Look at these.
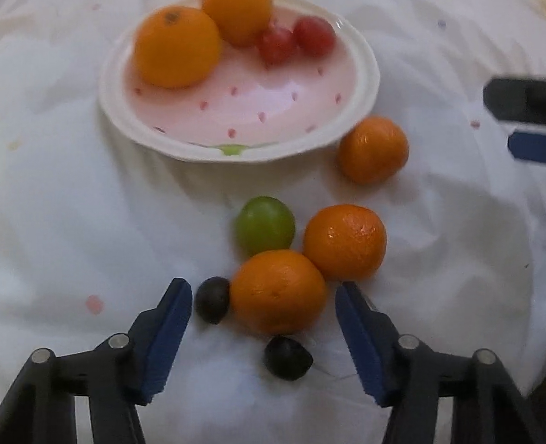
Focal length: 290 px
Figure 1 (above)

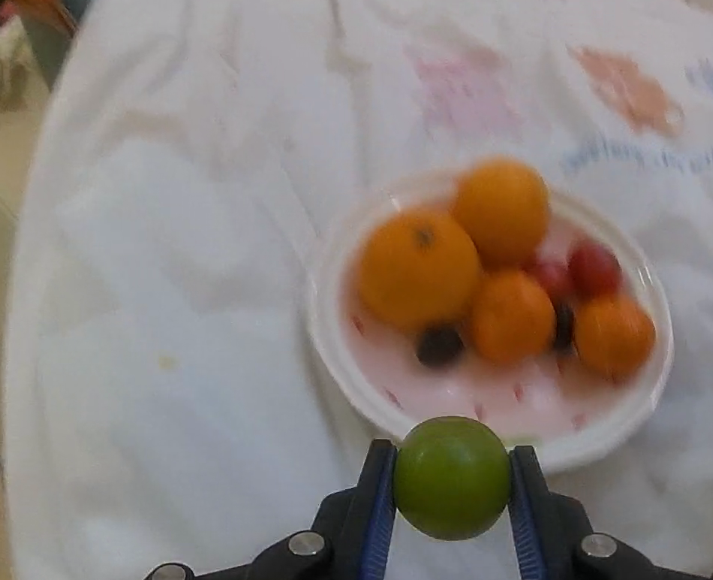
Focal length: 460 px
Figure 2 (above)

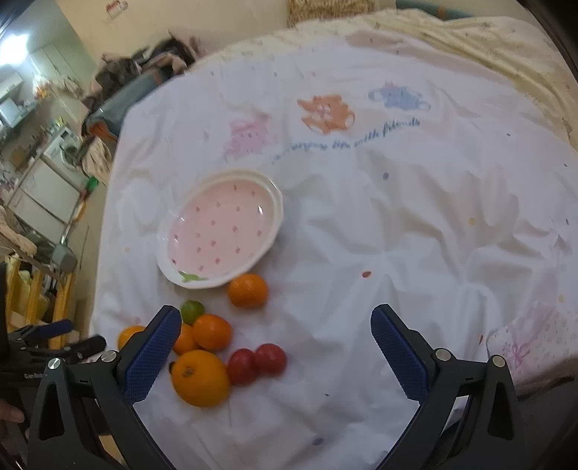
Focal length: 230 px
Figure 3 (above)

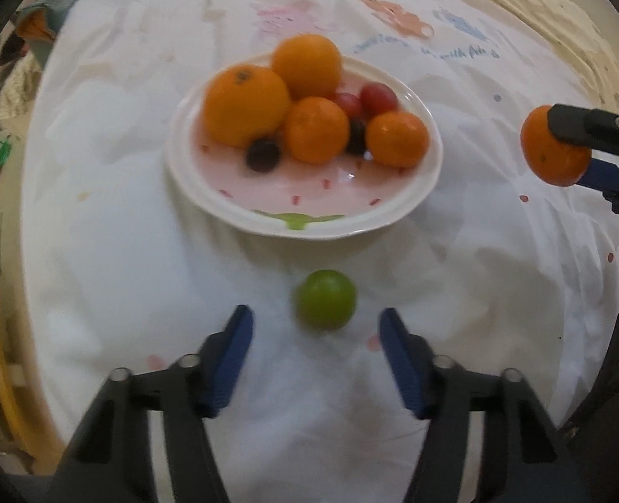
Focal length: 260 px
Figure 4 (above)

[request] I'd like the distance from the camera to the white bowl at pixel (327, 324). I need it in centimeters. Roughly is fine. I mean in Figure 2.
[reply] About 23 centimeters from the camera.
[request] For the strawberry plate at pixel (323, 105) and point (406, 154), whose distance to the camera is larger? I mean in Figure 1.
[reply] The strawberry plate at pixel (323, 105), I'd say.
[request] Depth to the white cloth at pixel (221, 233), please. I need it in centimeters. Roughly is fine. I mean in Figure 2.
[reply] 28 centimeters from the camera.
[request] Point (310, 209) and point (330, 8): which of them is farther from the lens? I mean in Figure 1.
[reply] Point (330, 8) lies farther out.
